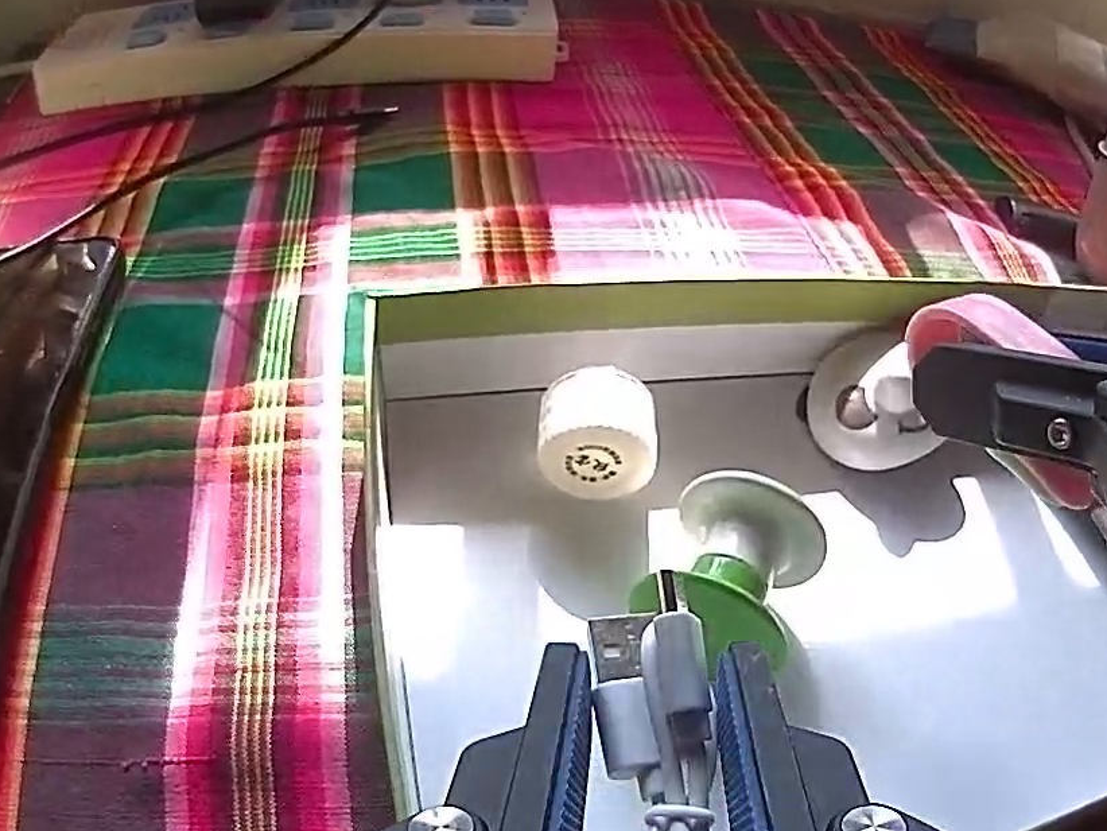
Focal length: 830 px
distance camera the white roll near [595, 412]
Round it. ~7 inches.
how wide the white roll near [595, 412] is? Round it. ~1 inch.
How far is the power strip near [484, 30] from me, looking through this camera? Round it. ~13 inches.
